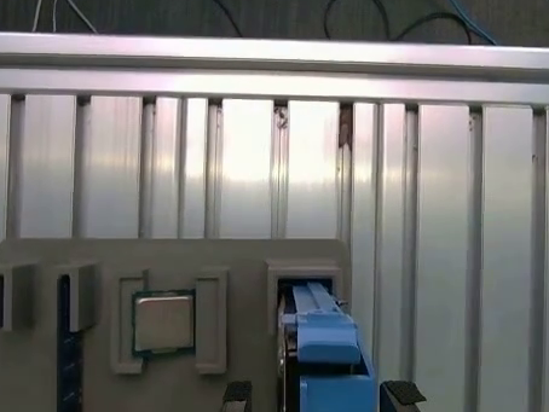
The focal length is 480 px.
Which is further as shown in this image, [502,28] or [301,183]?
[502,28]

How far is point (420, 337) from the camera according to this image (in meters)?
0.287

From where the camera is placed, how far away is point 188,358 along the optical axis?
0.912 ft

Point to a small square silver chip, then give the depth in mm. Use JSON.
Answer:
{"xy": [163, 323], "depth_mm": 271}

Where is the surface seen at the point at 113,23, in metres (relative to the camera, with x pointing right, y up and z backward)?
(-0.385, 0.436, -1.161)

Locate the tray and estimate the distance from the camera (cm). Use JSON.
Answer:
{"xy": [241, 273], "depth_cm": 28.0}

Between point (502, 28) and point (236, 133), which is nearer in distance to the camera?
point (236, 133)

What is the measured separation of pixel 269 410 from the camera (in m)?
0.276

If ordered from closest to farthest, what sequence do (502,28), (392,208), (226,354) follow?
(226,354) → (392,208) → (502,28)

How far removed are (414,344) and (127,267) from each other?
0.581 ft

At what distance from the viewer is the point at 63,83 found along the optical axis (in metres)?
0.297

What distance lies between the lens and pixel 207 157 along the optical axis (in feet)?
0.978

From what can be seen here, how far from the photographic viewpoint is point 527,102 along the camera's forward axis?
29.3cm

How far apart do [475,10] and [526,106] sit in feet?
3.293

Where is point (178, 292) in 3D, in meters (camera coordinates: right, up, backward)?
(-0.055, -0.050, -0.276)

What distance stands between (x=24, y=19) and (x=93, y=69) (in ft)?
3.489

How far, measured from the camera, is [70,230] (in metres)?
0.292

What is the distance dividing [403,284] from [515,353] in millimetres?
81

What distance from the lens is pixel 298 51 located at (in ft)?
0.965

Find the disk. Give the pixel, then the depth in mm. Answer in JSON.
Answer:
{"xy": [327, 404], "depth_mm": 128}
